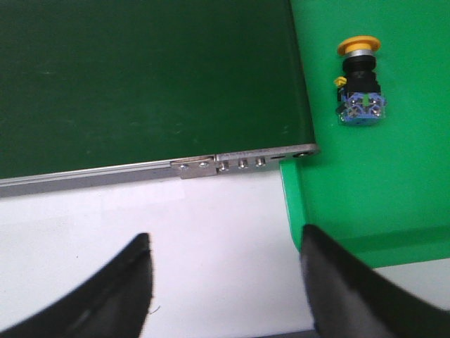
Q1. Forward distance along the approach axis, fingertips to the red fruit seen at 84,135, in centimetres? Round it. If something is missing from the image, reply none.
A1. none

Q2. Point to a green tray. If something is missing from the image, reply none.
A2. 394,183

